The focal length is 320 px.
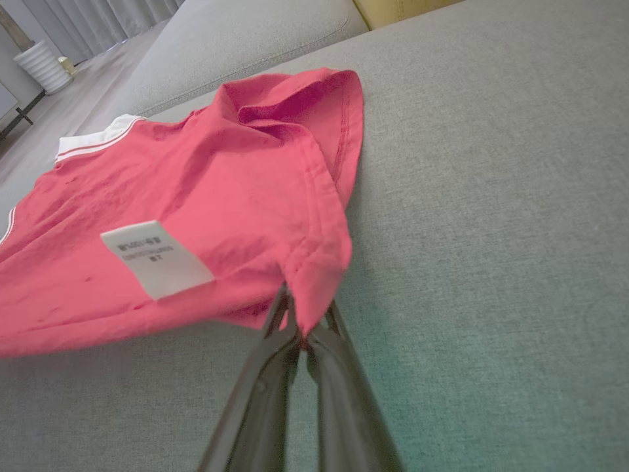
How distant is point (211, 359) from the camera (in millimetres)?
185

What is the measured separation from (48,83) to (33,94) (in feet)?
0.597

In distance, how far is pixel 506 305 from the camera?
0.157 meters

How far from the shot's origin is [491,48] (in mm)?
289

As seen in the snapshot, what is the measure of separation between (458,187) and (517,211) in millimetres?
36

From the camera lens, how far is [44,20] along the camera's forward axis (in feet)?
10.480

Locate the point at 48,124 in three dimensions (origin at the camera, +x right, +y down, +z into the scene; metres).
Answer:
(-1.914, -0.810, 2.250)

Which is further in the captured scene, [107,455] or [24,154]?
[24,154]

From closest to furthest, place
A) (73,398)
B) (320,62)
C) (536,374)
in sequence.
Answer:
1. (536,374)
2. (73,398)
3. (320,62)

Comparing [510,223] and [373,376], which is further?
[510,223]

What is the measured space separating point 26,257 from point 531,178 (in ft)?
1.200

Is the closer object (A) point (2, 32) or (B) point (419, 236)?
(B) point (419, 236)

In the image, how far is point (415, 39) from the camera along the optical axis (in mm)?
346

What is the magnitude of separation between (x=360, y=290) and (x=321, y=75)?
0.188 m

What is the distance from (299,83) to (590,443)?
288 mm

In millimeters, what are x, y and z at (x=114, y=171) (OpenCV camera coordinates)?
(-211, -68, 333)

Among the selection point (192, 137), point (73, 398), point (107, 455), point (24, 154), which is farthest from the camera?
point (24, 154)

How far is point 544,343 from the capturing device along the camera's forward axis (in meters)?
0.144

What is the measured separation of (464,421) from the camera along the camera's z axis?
0.136 meters

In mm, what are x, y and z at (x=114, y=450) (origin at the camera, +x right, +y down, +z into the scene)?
(-119, 128, 174)

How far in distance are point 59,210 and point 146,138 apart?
0.118 meters

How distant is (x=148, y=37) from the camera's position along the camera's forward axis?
302.0 centimetres

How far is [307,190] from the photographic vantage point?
20.7 cm
